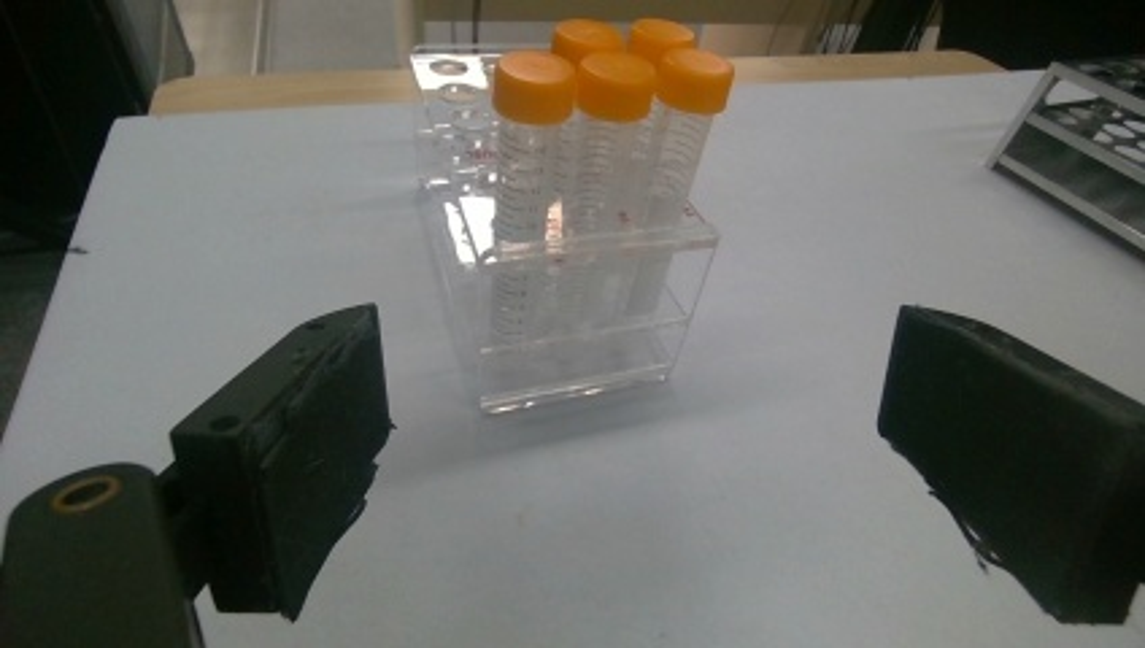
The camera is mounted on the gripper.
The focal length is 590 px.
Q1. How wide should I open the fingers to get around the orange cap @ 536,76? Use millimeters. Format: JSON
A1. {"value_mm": 20}

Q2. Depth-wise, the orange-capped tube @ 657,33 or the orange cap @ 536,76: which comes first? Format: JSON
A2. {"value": "orange cap"}

